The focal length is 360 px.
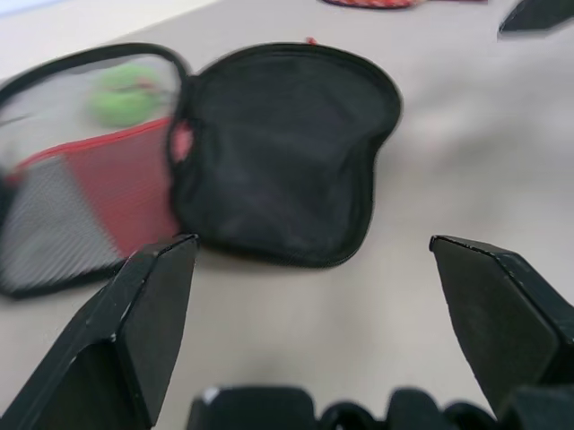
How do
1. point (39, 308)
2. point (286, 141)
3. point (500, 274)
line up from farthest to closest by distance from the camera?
point (286, 141), point (39, 308), point (500, 274)

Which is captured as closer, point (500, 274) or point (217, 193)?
point (500, 274)

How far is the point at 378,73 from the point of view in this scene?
0.321 metres

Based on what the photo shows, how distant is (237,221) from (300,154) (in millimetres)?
73

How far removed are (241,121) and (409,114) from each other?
13.5cm

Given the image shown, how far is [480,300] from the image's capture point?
7.9 cm

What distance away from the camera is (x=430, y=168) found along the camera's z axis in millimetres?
242

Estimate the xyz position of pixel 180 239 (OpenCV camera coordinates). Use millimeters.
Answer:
(-27, 5, 91)

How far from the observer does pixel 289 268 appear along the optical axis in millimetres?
192

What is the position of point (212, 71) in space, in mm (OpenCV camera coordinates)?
(-67, -134, 319)

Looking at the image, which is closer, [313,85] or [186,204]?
[186,204]

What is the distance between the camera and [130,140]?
254 millimetres

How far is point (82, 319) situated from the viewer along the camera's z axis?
0.061m

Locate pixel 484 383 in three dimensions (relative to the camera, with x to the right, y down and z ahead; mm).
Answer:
(43, 36, 76)

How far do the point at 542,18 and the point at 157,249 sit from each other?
21.7 centimetres

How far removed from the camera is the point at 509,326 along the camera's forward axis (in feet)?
0.226

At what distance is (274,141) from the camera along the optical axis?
0.256 metres

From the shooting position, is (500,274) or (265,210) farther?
(265,210)

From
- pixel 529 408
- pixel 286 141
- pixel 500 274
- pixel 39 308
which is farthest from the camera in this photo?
pixel 286 141

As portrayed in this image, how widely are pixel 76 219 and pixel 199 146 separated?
0.090 m

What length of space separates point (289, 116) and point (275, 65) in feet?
0.282

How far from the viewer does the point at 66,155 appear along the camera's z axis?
24.3 cm

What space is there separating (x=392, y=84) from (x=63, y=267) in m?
0.279
